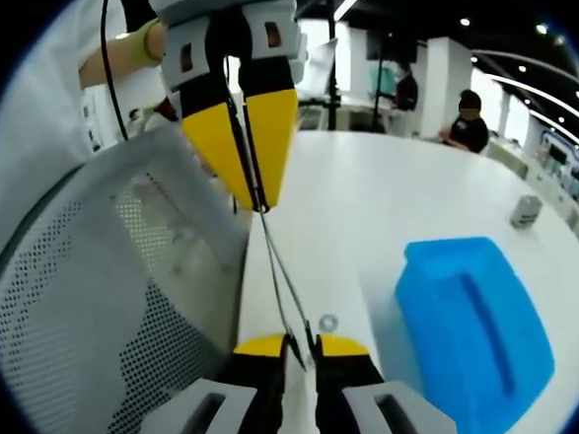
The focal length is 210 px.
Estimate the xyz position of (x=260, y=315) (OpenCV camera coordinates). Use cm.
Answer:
(-2.4, 8.1, 15.8)

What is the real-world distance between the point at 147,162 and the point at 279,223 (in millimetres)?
168

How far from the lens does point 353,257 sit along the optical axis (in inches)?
8.17

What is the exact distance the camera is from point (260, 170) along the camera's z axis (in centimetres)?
7.6

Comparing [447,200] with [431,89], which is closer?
[447,200]

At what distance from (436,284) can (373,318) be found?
0.262ft

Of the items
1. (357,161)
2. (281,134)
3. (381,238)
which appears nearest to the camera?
(281,134)

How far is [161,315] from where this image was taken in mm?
141

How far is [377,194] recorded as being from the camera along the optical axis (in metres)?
0.312

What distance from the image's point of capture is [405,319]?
5.58 inches

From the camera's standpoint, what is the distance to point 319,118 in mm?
2060

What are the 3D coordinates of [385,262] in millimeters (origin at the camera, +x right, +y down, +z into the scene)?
(100, 47, 199)

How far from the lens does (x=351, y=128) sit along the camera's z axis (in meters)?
2.357

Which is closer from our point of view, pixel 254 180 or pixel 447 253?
pixel 254 180

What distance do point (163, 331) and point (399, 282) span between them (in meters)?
0.210

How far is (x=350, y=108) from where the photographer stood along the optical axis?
174.7 cm

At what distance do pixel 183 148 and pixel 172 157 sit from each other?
0.018 m

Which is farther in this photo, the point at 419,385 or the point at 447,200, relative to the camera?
the point at 447,200

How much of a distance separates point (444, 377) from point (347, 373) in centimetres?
8.5

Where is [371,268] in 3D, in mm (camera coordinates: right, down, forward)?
(82, 51, 194)

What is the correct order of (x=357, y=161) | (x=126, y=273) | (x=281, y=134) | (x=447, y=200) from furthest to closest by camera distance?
(x=357, y=161) > (x=447, y=200) > (x=126, y=273) > (x=281, y=134)

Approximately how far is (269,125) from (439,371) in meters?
0.169

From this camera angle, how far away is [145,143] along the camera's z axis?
0.147 m
